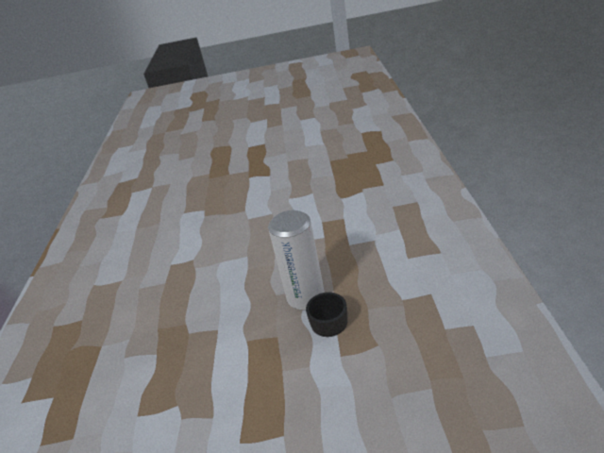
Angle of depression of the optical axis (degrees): 36
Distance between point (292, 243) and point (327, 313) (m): 0.120
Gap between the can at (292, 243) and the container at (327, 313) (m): 0.006
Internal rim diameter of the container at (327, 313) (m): 0.045
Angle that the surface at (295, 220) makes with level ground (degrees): 0
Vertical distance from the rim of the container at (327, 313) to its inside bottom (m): 0.027
